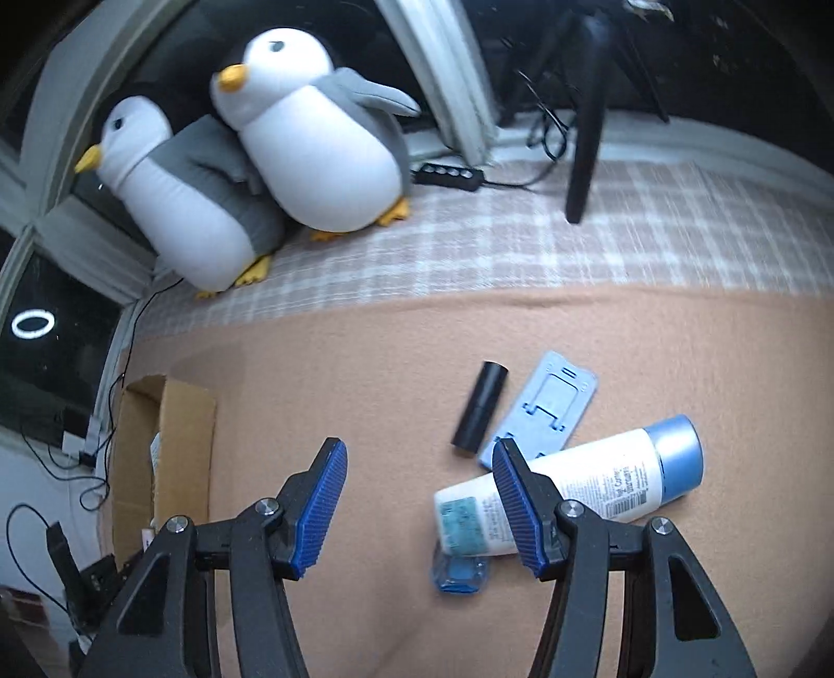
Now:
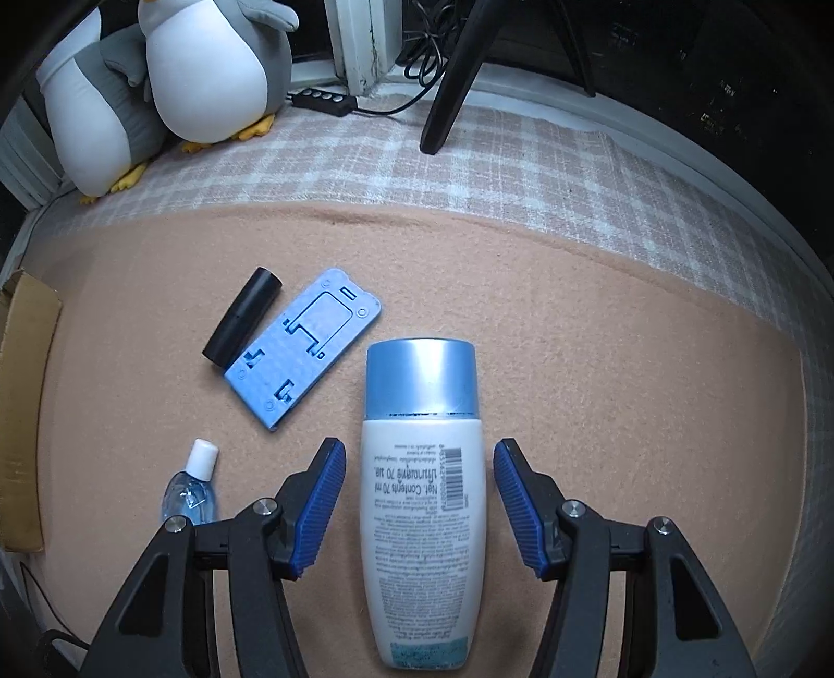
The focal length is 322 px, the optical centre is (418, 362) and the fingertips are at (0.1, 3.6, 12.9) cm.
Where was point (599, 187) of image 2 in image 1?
[706, 223]
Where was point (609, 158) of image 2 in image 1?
[703, 188]
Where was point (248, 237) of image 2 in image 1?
[450, 329]
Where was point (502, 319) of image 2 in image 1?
[677, 370]
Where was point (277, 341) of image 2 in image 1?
[522, 423]
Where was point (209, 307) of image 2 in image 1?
[434, 400]
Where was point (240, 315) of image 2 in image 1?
[481, 405]
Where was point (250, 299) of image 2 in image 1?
[488, 389]
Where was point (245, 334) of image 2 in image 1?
[488, 421]
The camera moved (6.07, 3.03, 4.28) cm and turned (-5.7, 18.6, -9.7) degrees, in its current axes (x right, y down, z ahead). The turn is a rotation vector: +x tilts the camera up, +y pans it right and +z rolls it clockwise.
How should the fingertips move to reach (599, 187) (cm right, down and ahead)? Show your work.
Match in image 1: (706, 223)
Lens distortion: too large to triangulate
Estimated depth ≈ 18.3 cm
Right of the camera ≈ 13.3 cm
Down from the camera ≈ -12.8 cm
From the fingertips = (right, down, depth) − fingertips = (13.3, -12.8, 18.3) − (0.1, 3.6, 12.9) = (13.2, -16.4, 5.4) cm
Between the fingers? no
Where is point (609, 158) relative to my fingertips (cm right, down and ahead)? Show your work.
Match in image 1: (703, 188)
Lens distortion: too large to triangulate
Estimated depth ≈ 19.0 cm
Right of the camera ≈ 15.6 cm
Down from the camera ≈ -16.7 cm
From the fingertips = (right, down, depth) − fingertips = (15.6, -16.7, 19.0) − (0.1, 3.6, 12.9) = (15.5, -20.3, 6.1) cm
Between the fingers? no
